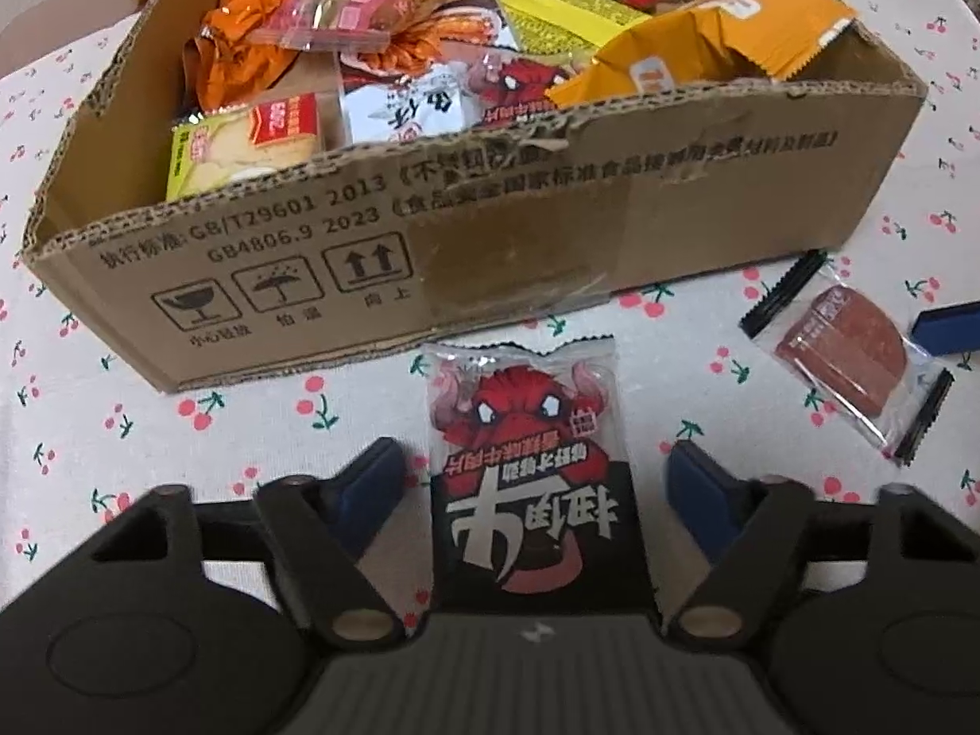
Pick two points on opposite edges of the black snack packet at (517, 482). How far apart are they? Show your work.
Real size ≈ 5.0 cm
Edges: (431, 485), (630, 479)
Size in pixels = √((630 − 431)² + (485 − 479)²) = 199 px
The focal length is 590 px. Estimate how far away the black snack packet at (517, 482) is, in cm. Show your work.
Depth = focal length × real size ÷ size in pixels = 590 × 5.0 ÷ 199 = 14.8 cm
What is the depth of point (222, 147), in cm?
17.6
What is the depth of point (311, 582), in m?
0.068
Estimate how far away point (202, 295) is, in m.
0.131
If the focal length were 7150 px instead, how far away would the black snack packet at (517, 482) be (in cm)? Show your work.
Depth = focal length × real size ÷ size in pixels = 7150 × 5.0 ÷ 199 = 179.6 cm
